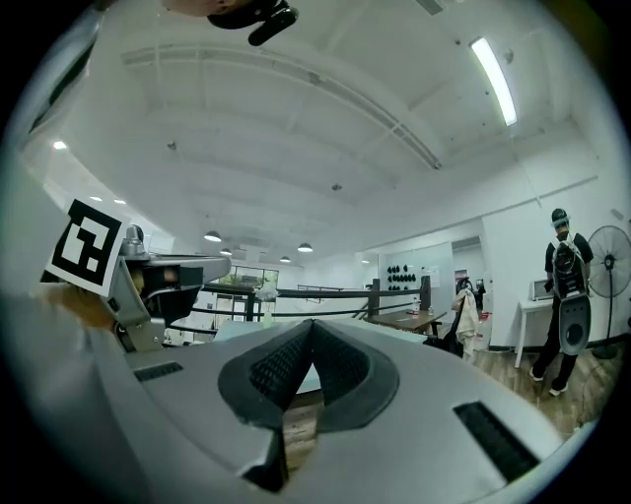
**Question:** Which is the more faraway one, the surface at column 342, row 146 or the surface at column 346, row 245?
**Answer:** the surface at column 346, row 245

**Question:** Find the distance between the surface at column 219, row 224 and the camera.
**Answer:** 548 cm

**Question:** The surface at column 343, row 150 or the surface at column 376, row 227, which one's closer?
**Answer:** the surface at column 343, row 150

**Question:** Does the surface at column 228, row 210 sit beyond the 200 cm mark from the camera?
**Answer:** yes

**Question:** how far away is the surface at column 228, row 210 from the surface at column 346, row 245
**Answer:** 432 cm

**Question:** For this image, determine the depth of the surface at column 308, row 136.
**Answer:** 239 cm

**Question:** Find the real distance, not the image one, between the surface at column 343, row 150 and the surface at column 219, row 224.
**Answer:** 543 cm

